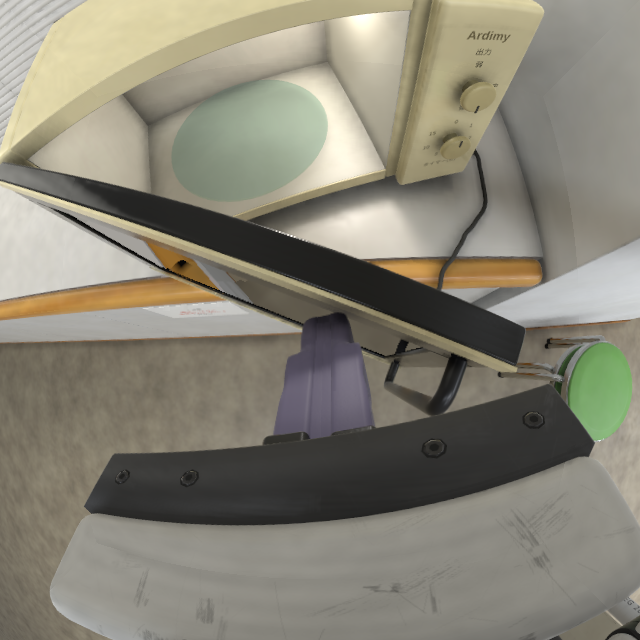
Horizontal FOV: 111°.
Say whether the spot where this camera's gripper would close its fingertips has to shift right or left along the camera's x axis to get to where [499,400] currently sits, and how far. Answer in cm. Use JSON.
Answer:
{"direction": "right", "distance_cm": 3.3}

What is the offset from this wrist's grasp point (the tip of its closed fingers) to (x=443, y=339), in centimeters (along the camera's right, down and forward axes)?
(4.1, 0.1, -3.8)

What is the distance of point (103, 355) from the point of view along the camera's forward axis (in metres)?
1.37

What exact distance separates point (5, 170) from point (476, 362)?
1.130 feet

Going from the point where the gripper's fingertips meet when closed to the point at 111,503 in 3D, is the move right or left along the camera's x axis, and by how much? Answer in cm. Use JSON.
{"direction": "left", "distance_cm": 5.2}

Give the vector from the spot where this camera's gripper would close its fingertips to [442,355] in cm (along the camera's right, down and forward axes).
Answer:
(5.8, 1.2, 0.6)

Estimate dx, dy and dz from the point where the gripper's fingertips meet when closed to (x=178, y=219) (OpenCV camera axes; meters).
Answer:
(-0.066, -0.050, -0.023)

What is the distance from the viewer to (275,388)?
4.225 ft

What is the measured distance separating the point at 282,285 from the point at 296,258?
1.5cm

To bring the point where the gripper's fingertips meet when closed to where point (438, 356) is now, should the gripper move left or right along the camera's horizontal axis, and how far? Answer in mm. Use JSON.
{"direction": "right", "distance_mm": 58}

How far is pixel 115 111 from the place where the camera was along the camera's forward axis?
34.9 centimetres

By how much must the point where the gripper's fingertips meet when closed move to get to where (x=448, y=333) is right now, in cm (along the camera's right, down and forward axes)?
(4.3, -0.1, -3.8)

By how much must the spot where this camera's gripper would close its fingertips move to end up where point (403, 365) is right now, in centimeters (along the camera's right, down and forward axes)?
(8.3, 4.2, 18.5)

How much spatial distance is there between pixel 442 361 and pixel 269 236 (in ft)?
0.39

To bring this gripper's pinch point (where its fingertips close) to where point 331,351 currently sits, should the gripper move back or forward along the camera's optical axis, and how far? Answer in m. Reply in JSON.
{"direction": "back", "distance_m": 0.035}

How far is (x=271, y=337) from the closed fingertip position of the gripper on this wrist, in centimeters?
118.3

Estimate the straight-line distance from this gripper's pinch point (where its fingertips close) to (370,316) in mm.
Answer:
34

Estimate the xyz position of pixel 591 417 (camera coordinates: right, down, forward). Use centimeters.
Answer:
(80.0, 28.7, 71.2)

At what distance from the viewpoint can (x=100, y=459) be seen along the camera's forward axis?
130.1 centimetres

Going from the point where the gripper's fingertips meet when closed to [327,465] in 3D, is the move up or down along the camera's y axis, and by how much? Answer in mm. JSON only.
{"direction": "down", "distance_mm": 21}
